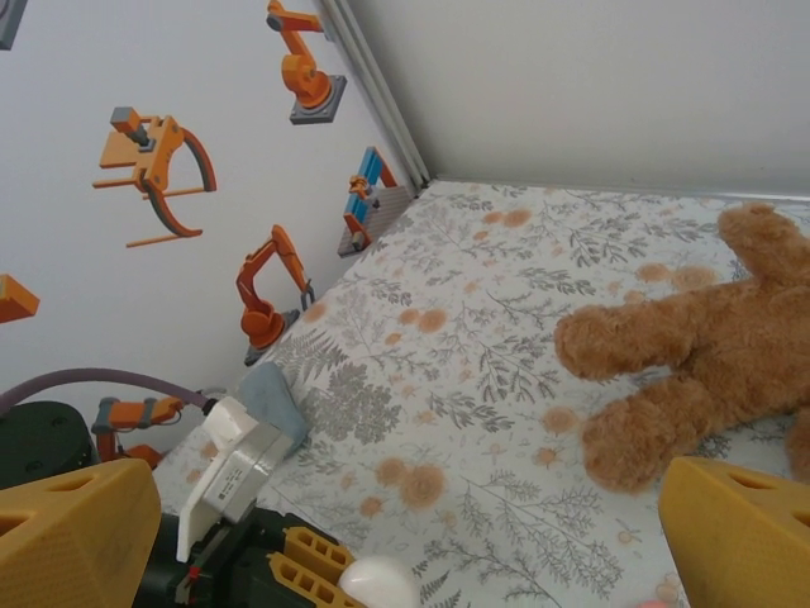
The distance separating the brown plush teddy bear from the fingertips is 0.357 metres.
